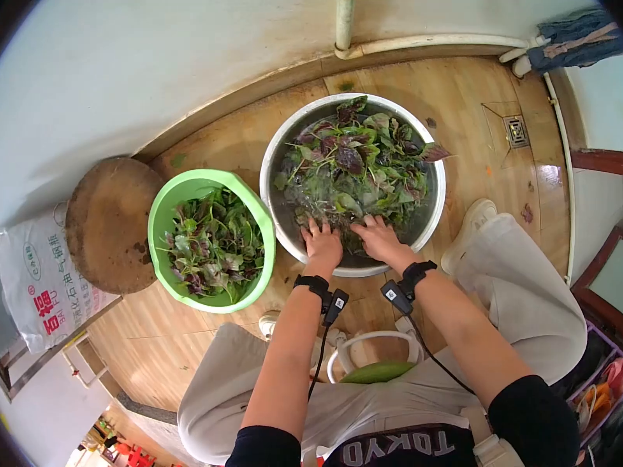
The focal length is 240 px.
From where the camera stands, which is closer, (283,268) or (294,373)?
(294,373)

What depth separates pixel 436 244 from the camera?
22.90 inches

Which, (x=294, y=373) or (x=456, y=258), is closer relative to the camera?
(x=294, y=373)

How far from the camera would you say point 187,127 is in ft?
1.707

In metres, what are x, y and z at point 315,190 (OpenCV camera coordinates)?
(0.008, -0.096, 0.527)

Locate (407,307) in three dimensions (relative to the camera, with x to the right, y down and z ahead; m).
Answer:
(0.163, 0.128, 0.374)

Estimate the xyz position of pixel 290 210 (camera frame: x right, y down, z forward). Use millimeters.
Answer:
(-48, -53, 549)

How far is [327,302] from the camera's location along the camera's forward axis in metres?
0.405

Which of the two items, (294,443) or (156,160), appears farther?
(156,160)

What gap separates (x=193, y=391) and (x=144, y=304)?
0.607m

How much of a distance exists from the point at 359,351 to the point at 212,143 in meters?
0.745

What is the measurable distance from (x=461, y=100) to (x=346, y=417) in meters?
0.779

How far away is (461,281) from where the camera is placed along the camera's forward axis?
1.594ft

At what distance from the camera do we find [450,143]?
507 millimetres

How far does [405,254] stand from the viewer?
429 mm

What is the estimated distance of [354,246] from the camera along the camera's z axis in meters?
0.545

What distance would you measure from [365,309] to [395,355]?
20.9cm

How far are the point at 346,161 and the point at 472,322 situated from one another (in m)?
0.370

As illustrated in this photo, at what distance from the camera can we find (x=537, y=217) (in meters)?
0.498

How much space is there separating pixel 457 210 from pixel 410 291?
322 mm

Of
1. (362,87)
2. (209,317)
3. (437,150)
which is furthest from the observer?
(209,317)

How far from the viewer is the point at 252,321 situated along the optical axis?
2.247ft

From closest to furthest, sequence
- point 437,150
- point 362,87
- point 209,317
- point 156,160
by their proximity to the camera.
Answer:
point 437,150
point 362,87
point 156,160
point 209,317
